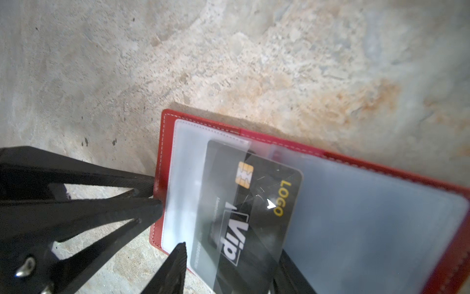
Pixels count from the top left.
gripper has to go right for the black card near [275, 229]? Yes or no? Yes.
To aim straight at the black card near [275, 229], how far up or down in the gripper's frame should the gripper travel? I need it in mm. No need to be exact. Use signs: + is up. 25
